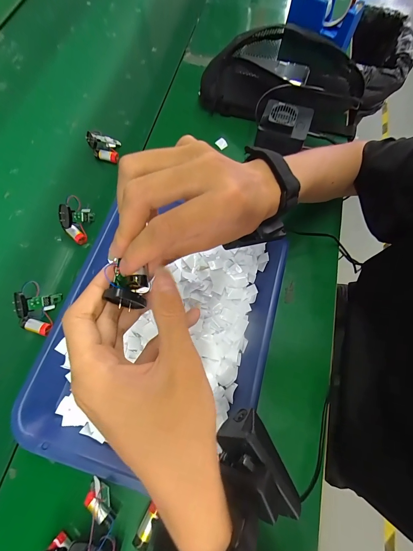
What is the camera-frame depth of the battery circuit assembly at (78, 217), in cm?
36.2
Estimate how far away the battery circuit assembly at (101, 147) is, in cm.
42.1
